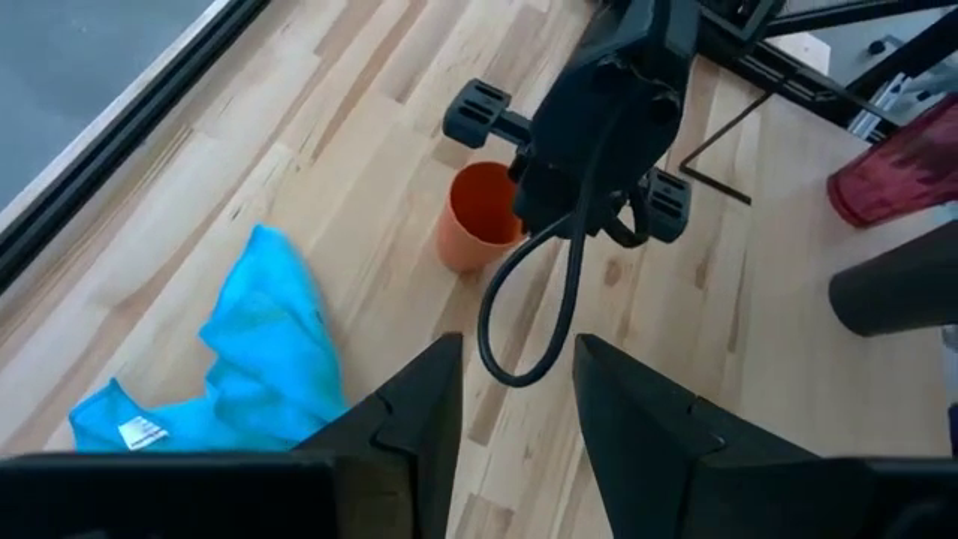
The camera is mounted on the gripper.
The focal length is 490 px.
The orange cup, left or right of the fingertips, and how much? left by 0.6 inches
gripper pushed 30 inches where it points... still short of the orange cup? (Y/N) N
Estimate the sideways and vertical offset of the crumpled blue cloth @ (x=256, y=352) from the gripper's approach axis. left by 7.2 inches, then down by 5.0 inches
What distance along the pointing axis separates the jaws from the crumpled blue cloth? 9.1 inches
